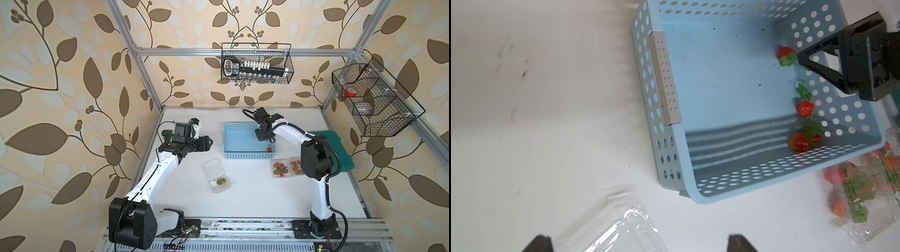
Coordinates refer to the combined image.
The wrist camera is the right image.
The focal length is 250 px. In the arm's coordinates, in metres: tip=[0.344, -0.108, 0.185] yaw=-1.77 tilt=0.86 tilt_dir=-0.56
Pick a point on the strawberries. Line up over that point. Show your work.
Strawberries: at (805, 109)
Going straight down, the gripper lands at: (574, 214)
Gap right in the image ≈ 0.316 m
Gap up in the image ≈ 0.128 m
Image right, in the arm's axes = (cos(yaw), sin(yaw)) = (cos(-1.77), sin(-1.77)) = (-0.198, -0.980)
Image up, in the arm's axes = (-sin(yaw), cos(yaw)) = (0.980, -0.198)
Move = gap right · image right + gap up · image up = 0.316 · (-0.198, -0.980) + 0.128 · (0.980, -0.198) = (0.063, -0.335) m
Target = tip + move = (0.344, -0.108) + (0.063, -0.335) = (0.407, -0.443) m
Distance to move = √(0.063² + (-0.335)²) = 0.341 m
Lined up before moving (within 0.02 m)? 0.341 ≥ 0.02, so no
